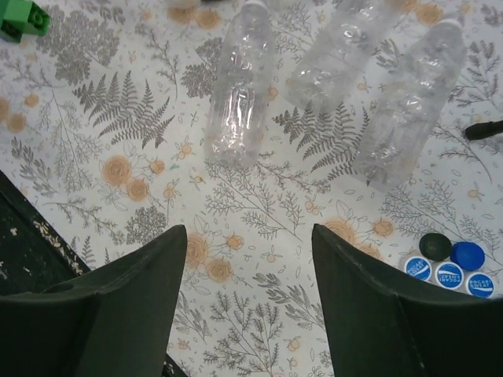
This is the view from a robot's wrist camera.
Would the blue cap located at 468,255 sit on the left once the photo is rotated through 180 degrees?

yes

Viewing the camera frame through a mirror by mistake, on which side of the gripper would the blue-topped bottle cap located at 449,275 seem to be, left or right?

left

